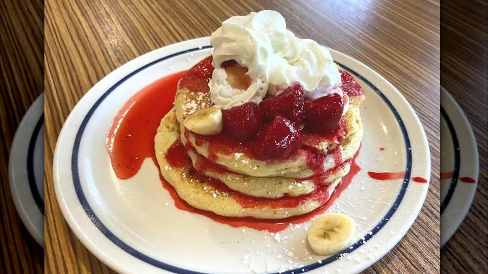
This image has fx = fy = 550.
From where this photo was taken, how far away is the pancake at pixel 226,197? A rough figure will do. -> 38 cm
what's the real distance the pancake at pixel 226,197 to pixel 425,45
A rough figure will do. -> 29 cm
Can you tell if pixel 320,110 is more than 50 cm away from the camera? Reply YES or NO. -> NO
Report the depth value at the whipped cream swirl. A rough figure will do. -> 38 cm
I'm trying to tell which is farther from the camera, pixel 276,115 or pixel 425,45. -> pixel 425,45
Based on this photo, what's the distance between the banana slice at pixel 331,233 and the red strawberry at pixel 277,140? A rough figure will do. -> 7 cm
How far off is the red strawberry at pixel 277,140 from whoever took this picture? A rough figure will do. -> 35 cm
